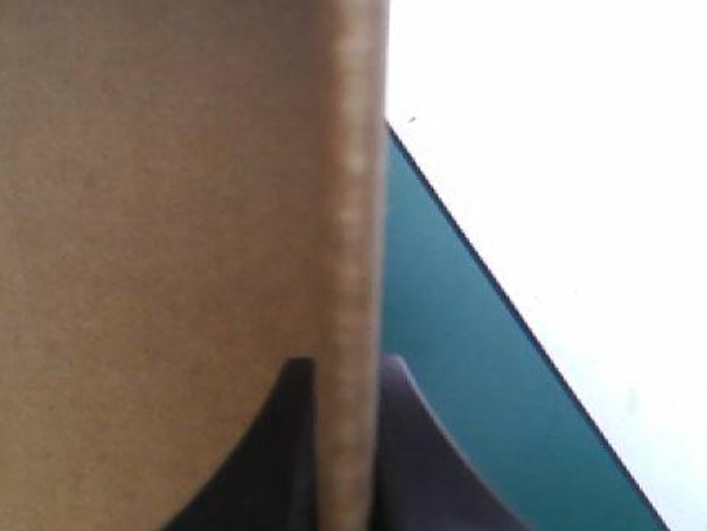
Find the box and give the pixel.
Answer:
(58,175)

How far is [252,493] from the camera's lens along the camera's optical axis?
0.084 m

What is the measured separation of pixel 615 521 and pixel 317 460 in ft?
0.814

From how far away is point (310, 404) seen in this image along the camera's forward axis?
103mm

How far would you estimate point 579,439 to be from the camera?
0.306 meters

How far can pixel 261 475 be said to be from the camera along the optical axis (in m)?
0.087

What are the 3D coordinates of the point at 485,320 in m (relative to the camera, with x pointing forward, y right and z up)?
(0.304, 0.049, -0.020)

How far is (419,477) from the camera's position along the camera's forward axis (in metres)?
0.088

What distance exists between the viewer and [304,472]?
0.088 m

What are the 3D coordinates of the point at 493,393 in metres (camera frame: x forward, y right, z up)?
(0.304, 0.051, -0.046)

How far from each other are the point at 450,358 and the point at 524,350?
2.8cm

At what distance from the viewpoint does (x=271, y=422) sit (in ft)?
0.324

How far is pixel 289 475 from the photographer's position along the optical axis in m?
0.087

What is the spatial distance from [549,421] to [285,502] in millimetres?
239
